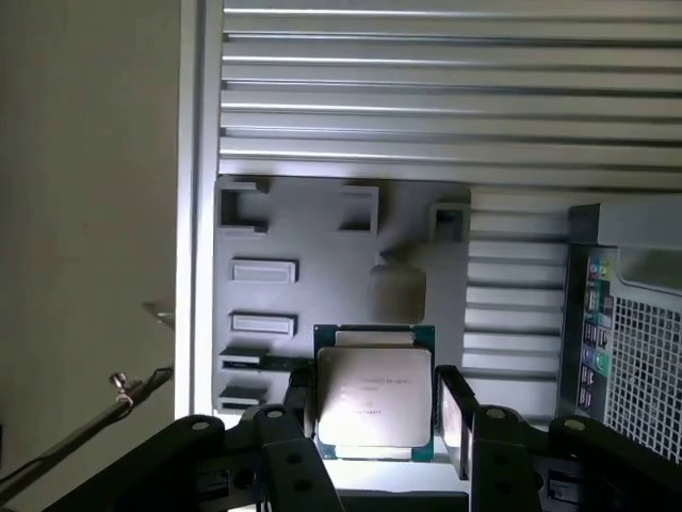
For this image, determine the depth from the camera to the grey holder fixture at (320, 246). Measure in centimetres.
34.8 centimetres
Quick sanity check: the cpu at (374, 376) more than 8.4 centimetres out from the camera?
Yes
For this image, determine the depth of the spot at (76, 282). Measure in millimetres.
1261 millimetres
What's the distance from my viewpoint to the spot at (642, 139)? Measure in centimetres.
33.9 centimetres
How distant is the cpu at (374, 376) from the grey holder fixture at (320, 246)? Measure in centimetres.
20.9 centimetres
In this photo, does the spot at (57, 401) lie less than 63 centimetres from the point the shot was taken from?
No
